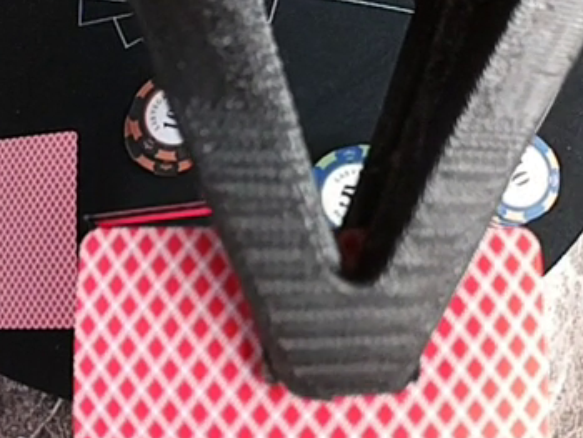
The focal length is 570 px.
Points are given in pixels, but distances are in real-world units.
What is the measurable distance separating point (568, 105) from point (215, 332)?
0.230 metres

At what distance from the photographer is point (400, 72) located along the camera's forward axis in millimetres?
80

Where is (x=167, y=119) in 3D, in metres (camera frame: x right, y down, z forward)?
(-0.052, -0.042, 0.233)

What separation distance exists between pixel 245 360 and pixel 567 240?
0.687ft

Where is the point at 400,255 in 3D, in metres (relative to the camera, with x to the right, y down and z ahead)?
(0.013, 0.004, 0.065)

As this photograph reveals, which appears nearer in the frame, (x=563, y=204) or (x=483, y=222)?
(x=483, y=222)

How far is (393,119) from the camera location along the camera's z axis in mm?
78

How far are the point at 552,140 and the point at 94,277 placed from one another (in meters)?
0.226

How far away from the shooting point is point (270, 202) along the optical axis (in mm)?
62

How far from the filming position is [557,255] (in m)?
0.234

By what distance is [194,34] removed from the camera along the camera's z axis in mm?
55

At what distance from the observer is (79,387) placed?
0.070 meters

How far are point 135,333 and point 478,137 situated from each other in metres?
0.048

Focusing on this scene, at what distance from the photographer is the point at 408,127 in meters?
0.073

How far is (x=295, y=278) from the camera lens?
0.065 m

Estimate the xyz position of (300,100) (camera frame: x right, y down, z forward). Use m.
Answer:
(0.004, -0.051, 0.244)

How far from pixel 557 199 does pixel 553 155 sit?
20mm

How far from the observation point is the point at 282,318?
0.217ft

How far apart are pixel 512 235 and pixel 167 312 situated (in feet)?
0.150

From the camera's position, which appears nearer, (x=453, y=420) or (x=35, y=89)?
(x=453, y=420)

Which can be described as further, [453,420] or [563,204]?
[563,204]
